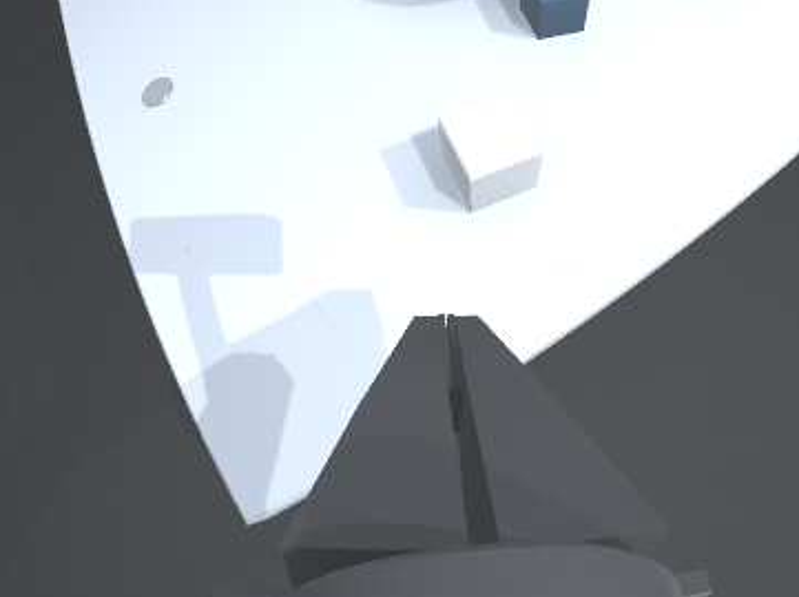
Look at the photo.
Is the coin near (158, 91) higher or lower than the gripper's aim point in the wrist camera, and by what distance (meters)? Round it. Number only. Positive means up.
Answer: 0.04
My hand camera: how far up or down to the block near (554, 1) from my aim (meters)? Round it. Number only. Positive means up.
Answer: 0.09
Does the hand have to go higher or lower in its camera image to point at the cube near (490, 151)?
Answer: up
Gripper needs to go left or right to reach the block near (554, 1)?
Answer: right
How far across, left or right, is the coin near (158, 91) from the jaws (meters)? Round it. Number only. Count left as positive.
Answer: 0.17
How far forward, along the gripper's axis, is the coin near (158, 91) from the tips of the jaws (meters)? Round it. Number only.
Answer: 0.20
